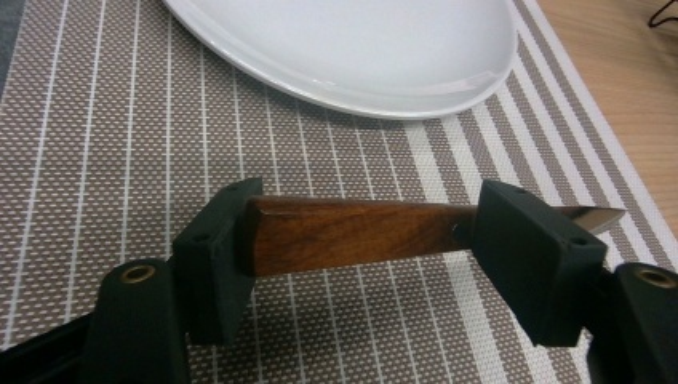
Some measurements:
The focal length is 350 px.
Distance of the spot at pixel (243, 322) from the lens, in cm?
11 centimetres.

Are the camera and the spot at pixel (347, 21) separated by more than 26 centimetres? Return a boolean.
False

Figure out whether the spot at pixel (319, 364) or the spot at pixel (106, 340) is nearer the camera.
The spot at pixel (106, 340).

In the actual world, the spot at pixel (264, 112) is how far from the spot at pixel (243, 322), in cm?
8 centimetres.

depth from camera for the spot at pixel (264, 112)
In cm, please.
15 centimetres.

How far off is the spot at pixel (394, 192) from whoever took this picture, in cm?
15 centimetres.

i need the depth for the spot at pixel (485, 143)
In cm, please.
18 centimetres.

